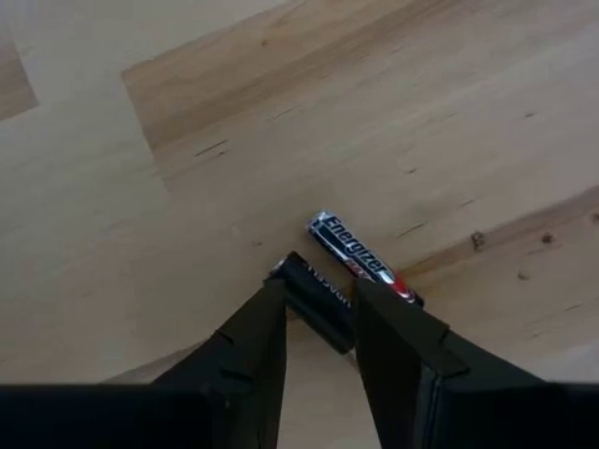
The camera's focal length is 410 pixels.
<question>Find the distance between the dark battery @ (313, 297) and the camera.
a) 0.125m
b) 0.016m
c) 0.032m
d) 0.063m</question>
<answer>a</answer>
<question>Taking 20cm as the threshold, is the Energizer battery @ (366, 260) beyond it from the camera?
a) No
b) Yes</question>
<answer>a</answer>
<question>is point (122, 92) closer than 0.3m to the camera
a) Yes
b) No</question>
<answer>a</answer>
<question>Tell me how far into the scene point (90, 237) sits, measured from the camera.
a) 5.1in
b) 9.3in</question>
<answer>a</answer>
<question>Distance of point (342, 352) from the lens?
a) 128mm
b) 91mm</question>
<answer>a</answer>
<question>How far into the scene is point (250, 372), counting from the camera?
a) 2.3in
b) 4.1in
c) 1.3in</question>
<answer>a</answer>
